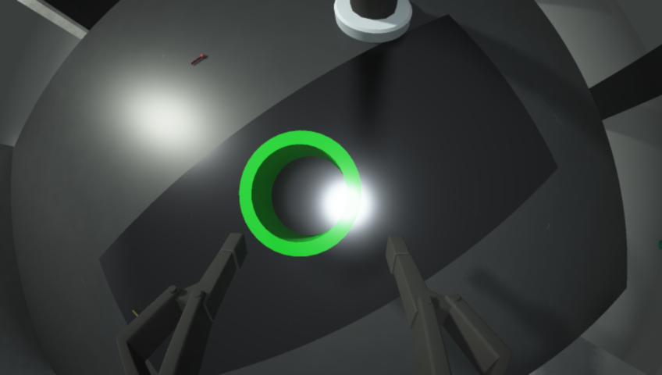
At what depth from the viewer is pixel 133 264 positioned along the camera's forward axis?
0.254m

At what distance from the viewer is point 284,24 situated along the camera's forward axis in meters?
0.254

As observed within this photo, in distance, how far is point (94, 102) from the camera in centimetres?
29.3

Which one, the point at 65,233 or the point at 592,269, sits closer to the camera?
the point at 592,269

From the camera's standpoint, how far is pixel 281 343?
22.6 cm

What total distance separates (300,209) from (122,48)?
0.465 m

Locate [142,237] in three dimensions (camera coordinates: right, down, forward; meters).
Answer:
(-0.248, 0.066, 0.254)

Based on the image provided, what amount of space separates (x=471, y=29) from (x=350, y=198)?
266mm

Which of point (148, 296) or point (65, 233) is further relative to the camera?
point (65, 233)

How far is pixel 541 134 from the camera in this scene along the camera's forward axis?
0.211 metres

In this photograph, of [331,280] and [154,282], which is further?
[154,282]

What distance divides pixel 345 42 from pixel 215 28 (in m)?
0.186

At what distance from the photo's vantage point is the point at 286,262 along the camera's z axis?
0.760 feet

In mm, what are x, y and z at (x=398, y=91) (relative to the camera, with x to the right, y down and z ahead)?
(69, -97, 233)

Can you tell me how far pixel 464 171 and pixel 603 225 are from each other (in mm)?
257

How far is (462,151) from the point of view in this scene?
0.221 meters

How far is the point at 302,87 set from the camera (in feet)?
0.800

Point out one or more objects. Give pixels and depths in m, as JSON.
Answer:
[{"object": "bolt", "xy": [201, 56], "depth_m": 0.259}]
